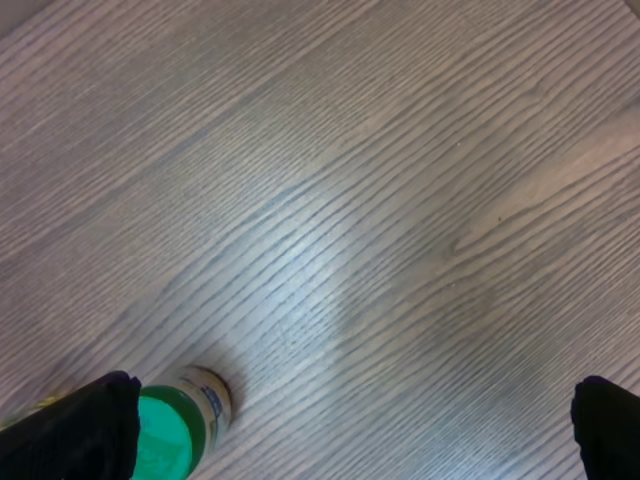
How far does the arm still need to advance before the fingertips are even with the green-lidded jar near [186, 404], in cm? 13.3 cm
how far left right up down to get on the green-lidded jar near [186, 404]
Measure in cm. 11.6 cm left and 13.9 cm down
